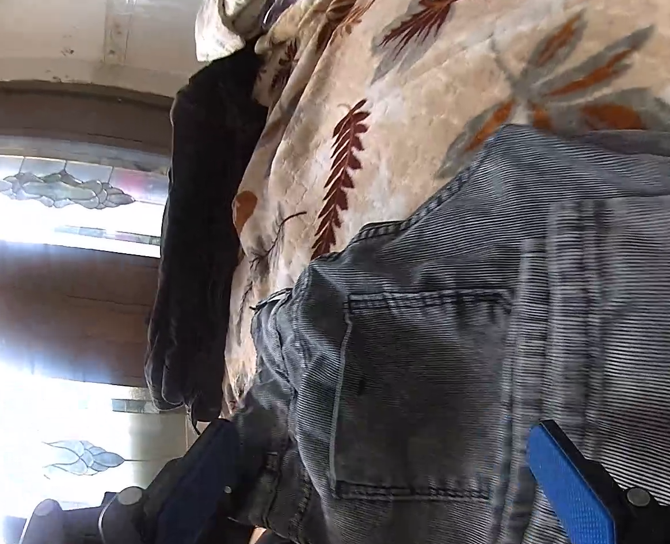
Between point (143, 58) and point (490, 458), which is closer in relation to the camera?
point (490, 458)

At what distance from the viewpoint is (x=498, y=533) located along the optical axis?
0.107 meters

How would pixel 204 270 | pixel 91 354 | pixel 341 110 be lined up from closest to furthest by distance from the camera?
pixel 341 110
pixel 204 270
pixel 91 354

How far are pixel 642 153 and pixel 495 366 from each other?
114 millimetres

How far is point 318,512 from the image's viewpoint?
0.587 feet

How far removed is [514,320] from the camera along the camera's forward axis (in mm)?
133

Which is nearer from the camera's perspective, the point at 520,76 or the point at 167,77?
the point at 520,76

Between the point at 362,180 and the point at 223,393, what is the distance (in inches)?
15.66

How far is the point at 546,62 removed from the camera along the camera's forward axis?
152 mm

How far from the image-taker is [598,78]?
12.3 cm

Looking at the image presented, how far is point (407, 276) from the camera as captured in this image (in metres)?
0.178

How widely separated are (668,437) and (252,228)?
1.540 feet

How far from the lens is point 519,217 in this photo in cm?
14.1

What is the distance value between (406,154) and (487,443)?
19.8 centimetres

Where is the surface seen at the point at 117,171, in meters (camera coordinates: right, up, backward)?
(-0.732, 0.355, -0.990)

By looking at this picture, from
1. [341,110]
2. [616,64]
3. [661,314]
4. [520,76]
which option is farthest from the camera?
[341,110]

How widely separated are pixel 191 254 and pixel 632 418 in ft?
1.870

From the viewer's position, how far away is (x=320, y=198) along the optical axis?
34.3 centimetres

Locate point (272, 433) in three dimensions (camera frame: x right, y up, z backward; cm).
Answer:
(-4.6, -11.1, -22.6)

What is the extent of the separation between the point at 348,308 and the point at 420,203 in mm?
84

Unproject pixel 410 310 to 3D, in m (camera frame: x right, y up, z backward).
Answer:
(0.038, -0.019, -0.173)

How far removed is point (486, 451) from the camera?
0.423 ft
